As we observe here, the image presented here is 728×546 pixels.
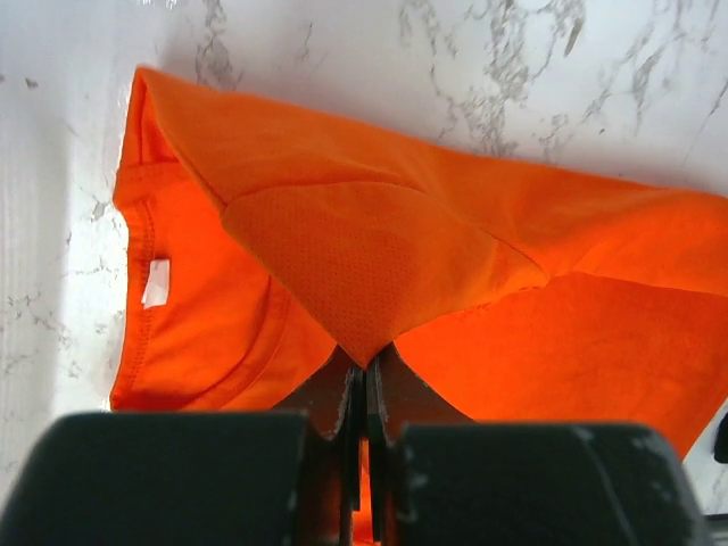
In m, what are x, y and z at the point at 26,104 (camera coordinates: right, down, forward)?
(-0.154, -0.077, 0.198)

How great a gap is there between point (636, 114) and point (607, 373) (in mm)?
225

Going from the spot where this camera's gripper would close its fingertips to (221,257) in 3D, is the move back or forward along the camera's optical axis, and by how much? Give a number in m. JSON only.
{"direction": "forward", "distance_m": 0.101}

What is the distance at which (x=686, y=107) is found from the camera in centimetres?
30.3

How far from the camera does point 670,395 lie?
43.7 cm

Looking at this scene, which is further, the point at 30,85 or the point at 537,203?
the point at 537,203

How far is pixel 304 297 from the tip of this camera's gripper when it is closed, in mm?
27

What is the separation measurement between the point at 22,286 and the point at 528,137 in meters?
0.30

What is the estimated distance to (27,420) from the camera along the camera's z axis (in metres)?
0.26

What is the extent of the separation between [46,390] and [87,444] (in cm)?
28.6

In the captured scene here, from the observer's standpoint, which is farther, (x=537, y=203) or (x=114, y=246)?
(x=537, y=203)

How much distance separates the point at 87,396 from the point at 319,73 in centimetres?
23.1

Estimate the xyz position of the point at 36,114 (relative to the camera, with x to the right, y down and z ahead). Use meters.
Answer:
(-0.152, -0.073, 0.200)

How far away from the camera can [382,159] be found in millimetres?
214

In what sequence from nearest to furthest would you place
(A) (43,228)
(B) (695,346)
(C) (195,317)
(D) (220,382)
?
1. (A) (43,228)
2. (C) (195,317)
3. (D) (220,382)
4. (B) (695,346)

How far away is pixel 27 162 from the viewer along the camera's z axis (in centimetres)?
20.7

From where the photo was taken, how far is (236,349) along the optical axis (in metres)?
0.28

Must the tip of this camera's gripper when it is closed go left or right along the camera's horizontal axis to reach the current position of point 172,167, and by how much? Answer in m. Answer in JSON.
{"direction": "left", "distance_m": 0.096}

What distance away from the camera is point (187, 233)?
0.786 feet

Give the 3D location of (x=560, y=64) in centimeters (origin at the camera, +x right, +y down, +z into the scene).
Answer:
(11.3, -12.6, 26.3)

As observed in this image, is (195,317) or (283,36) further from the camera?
(195,317)

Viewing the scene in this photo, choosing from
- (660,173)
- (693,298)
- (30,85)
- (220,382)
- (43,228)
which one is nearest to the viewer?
(30,85)

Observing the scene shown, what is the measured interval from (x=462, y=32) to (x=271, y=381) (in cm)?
23.7

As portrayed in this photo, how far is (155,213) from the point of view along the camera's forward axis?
0.23 metres

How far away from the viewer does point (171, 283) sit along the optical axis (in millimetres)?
247

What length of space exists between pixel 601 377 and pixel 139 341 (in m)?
0.37

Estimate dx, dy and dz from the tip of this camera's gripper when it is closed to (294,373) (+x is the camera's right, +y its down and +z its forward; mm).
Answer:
(-49, 47, 147)
